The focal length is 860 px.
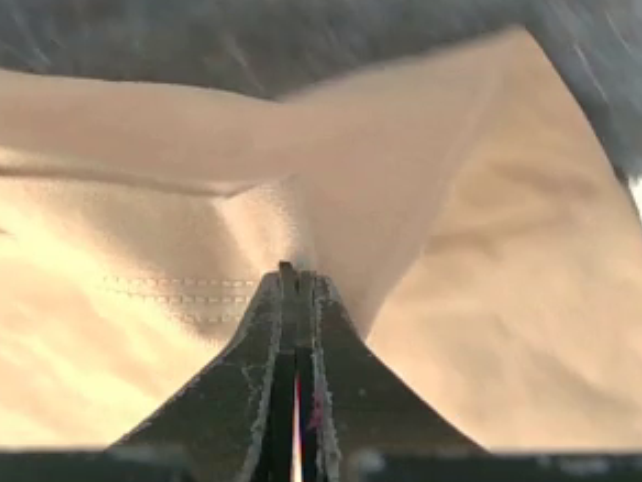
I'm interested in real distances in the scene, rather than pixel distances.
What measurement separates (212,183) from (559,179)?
0.094 meters

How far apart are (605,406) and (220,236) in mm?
113

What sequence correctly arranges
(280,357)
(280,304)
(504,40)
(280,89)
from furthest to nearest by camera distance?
1. (280,89)
2. (504,40)
3. (280,304)
4. (280,357)

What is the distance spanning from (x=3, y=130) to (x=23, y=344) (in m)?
0.070

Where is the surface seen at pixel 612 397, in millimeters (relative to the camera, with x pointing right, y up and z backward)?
(77, -41, -232)

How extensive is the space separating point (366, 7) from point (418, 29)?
1.5 centimetres

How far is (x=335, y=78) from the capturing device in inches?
9.22

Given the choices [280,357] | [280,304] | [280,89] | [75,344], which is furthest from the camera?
[75,344]

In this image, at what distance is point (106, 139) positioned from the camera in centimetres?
24.9

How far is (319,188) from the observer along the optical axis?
231 millimetres

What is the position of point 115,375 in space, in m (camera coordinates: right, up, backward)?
(-0.064, -0.042, -0.272)

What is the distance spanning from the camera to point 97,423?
0.921 feet

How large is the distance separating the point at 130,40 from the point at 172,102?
0.023m

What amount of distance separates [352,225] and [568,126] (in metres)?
0.061

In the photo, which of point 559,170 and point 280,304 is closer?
point 280,304

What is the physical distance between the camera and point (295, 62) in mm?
236

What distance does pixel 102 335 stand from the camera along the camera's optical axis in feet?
0.882

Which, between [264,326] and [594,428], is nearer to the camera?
[264,326]

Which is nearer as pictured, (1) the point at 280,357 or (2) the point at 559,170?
(1) the point at 280,357

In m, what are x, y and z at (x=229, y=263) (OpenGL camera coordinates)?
(-0.026, -0.006, -0.243)

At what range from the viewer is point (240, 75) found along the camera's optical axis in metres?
0.242

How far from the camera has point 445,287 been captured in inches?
9.24

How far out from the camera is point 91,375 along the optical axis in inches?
10.82
